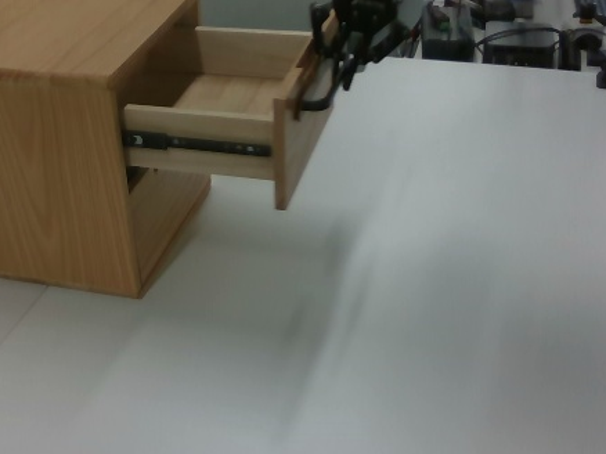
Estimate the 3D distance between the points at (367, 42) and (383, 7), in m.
0.045
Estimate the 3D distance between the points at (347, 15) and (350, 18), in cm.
0.5
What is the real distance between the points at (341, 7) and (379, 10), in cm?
4.9
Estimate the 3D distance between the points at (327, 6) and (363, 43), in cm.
6.6
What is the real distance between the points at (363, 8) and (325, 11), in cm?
4.6
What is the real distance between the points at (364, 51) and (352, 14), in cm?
5.5
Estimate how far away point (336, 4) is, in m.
1.050
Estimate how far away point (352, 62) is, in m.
1.102
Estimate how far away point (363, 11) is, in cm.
105.4
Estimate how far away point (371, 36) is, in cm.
106.6
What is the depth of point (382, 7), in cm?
105.1
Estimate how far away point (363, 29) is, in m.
1.067
